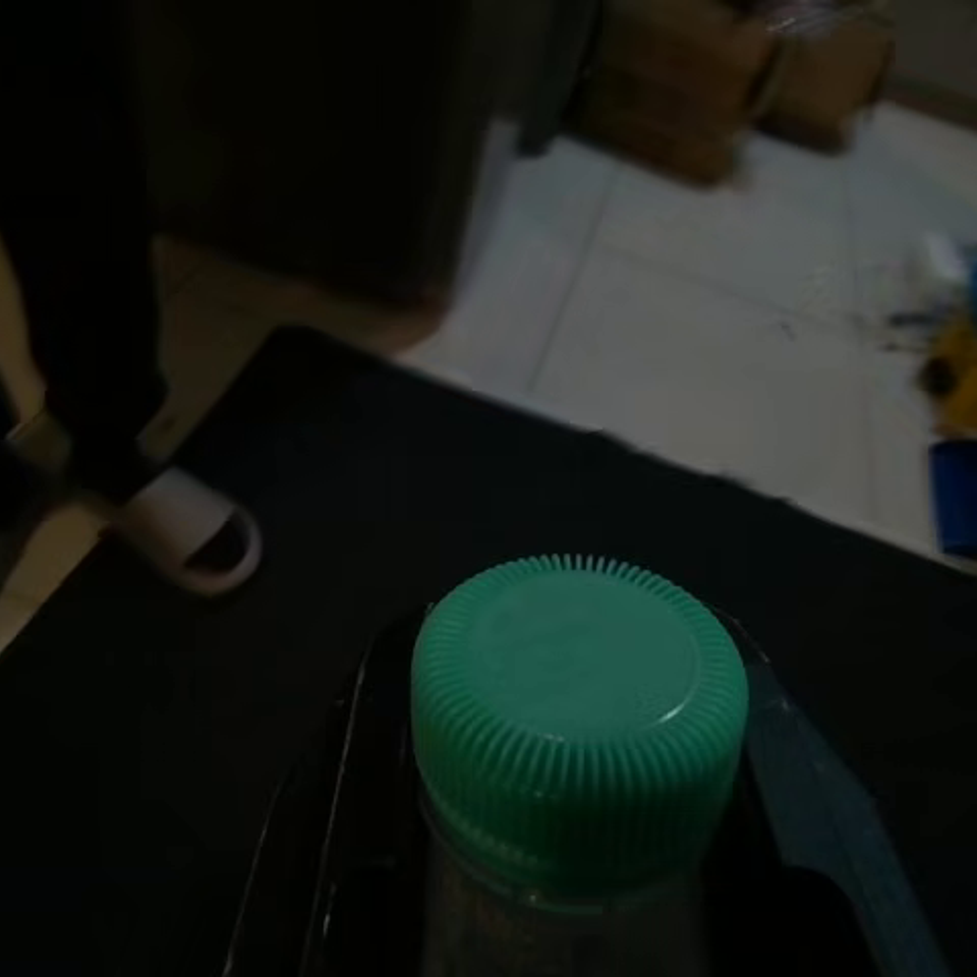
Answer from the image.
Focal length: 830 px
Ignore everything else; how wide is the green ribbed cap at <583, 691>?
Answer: 2.7 cm.
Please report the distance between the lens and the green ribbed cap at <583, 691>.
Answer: 6.6 cm.
